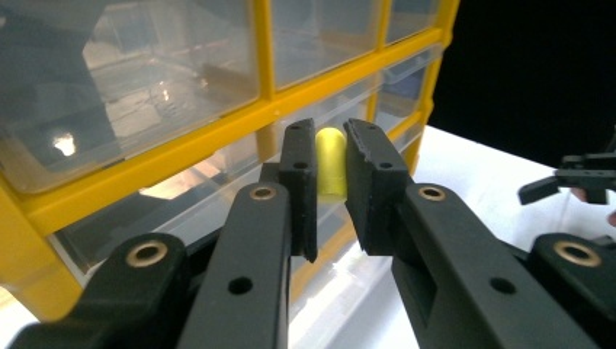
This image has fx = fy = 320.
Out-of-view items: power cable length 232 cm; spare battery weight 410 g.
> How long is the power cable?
232 cm
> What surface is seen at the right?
A plain white surface
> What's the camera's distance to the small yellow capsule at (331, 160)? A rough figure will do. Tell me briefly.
10 centimetres.
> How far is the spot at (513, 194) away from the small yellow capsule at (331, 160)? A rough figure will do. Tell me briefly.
Roughly 46 centimetres.
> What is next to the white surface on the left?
A yellow-framed rack with clear bins
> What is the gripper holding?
The gripper is holding a small yellow cylindrical object between its fingers.
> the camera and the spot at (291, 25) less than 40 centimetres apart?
Yes
